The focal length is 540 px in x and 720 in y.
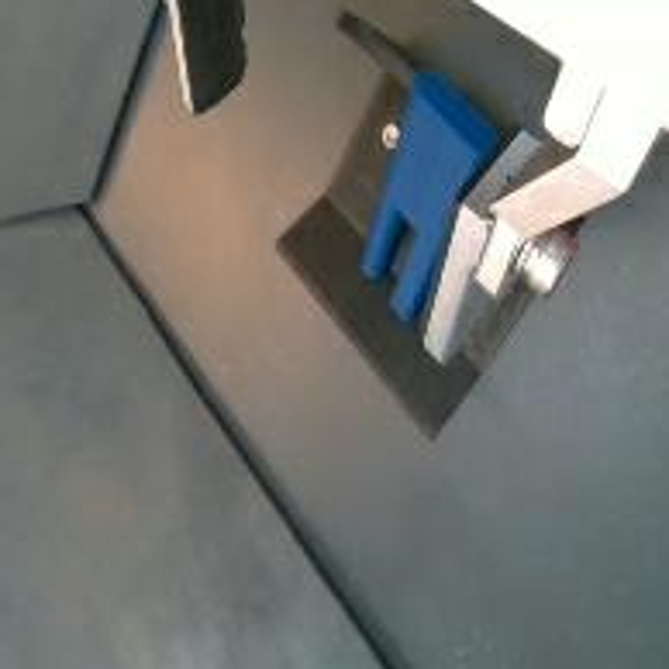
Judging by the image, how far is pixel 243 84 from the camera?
348 mm

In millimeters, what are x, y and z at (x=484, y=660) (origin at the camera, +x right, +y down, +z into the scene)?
(86, 140, 324)

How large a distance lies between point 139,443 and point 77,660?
10.7 cm

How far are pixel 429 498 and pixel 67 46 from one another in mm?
341

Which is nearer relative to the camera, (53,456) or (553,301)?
(553,301)

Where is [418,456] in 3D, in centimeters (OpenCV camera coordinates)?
(4.9, 5.4, 32.6)

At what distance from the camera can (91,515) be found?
0.36 m

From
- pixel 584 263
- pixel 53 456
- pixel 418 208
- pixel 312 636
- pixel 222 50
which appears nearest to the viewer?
pixel 222 50

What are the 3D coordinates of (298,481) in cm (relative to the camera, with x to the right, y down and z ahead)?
(-2.5, 7.4, 36.9)

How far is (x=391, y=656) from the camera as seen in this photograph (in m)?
0.35

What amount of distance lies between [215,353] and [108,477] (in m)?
0.10

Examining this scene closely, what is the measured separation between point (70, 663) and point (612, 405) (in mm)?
332

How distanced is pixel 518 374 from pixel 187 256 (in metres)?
0.23

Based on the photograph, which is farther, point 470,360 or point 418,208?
point 470,360

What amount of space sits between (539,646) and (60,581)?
293mm

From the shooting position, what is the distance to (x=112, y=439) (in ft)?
1.23

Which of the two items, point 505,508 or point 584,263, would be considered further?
point 505,508

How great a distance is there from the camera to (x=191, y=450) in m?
0.38

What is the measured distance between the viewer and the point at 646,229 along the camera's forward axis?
10.17 inches

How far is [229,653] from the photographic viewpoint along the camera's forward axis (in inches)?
13.38

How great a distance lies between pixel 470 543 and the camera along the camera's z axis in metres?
0.32

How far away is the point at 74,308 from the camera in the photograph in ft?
1.33

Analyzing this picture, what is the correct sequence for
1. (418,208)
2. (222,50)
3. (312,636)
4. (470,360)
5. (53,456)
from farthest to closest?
(53,456)
(312,636)
(470,360)
(418,208)
(222,50)
